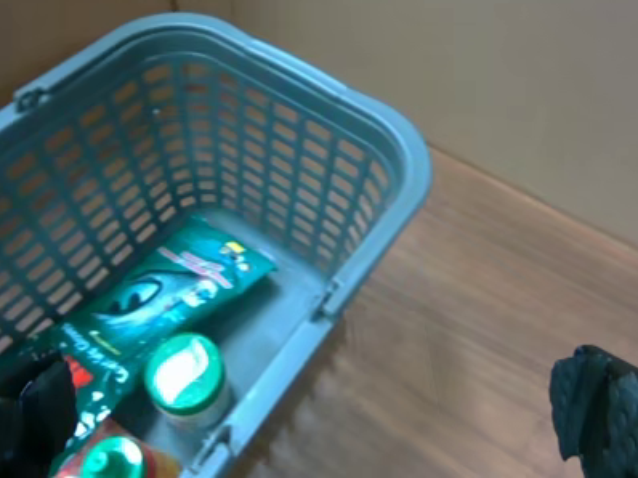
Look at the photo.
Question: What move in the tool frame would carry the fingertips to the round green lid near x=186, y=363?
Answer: left: 11.3 cm / down: 24.9 cm / forward: 25.5 cm

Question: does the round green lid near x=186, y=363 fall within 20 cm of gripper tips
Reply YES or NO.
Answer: NO

